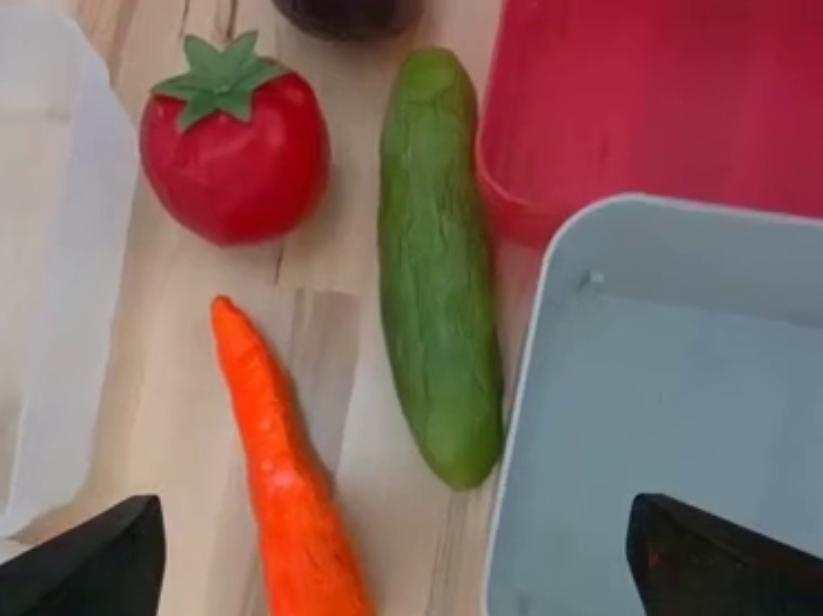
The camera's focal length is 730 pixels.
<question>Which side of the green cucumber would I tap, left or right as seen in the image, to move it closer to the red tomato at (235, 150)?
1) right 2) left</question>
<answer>1) right</answer>
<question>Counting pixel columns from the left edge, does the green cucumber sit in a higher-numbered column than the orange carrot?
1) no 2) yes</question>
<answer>2) yes</answer>
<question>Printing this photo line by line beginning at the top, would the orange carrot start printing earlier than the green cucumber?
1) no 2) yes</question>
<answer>1) no</answer>
